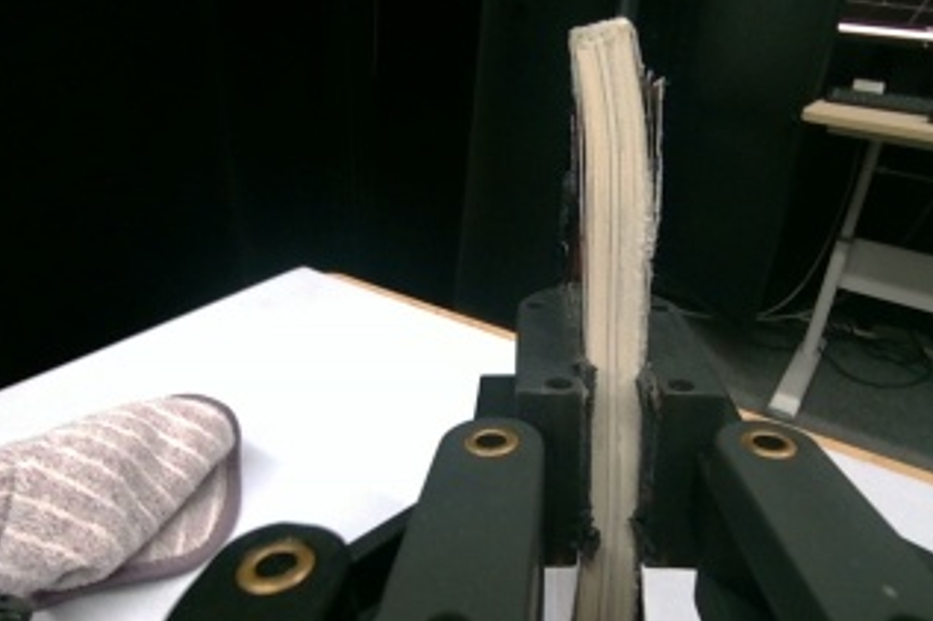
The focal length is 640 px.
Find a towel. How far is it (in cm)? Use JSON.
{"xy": [92, 507], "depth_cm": 30.1}
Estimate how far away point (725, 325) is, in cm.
202.7
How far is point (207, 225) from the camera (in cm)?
131.0
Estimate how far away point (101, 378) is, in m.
0.476
